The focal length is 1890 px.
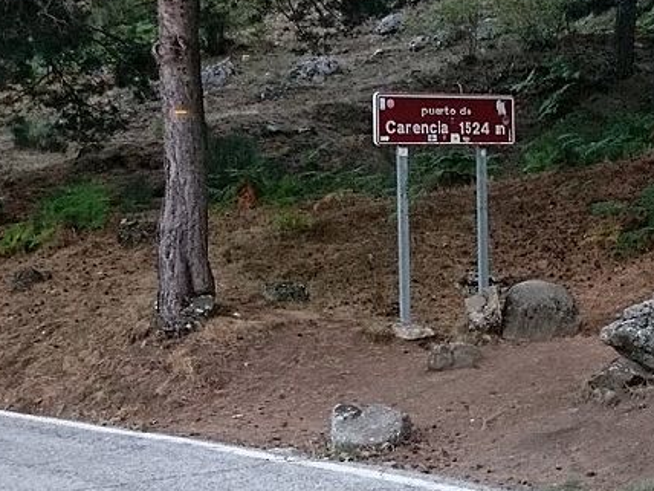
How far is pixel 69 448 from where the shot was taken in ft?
35.6

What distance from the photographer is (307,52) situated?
1374 inches

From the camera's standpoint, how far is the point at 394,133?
1350cm

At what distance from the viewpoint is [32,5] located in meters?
18.8

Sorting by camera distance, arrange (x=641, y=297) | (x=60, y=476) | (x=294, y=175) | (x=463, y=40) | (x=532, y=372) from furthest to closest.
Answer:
(x=463, y=40), (x=294, y=175), (x=641, y=297), (x=532, y=372), (x=60, y=476)

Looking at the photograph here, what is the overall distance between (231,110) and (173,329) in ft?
50.9

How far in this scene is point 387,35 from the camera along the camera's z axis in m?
35.4

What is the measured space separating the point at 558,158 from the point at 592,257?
4.73 m

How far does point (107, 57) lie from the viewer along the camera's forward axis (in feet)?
68.5

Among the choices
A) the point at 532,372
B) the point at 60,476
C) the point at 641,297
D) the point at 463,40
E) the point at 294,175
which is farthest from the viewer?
the point at 463,40

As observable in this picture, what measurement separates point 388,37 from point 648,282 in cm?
2022

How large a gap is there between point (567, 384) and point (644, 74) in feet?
52.2

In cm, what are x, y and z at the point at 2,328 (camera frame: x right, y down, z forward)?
(-280, 72, 1655)

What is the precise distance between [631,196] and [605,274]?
2.50 m

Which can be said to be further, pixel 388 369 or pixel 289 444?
pixel 388 369

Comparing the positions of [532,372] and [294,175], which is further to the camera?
[294,175]

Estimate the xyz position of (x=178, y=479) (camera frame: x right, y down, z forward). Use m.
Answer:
(-0.74, 1.17, 9.47)

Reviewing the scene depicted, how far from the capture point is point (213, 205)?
20.4 m

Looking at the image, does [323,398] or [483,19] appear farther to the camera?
[483,19]

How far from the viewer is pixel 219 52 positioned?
19177mm

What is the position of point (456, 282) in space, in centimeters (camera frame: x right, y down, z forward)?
(112, 32, 1629)

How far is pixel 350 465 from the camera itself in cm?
1012

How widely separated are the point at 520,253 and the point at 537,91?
986 cm
